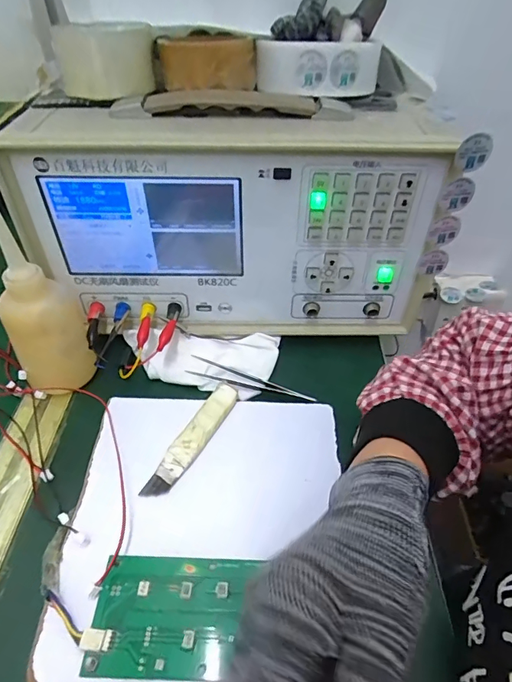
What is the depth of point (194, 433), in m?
0.345
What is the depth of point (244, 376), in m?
0.402
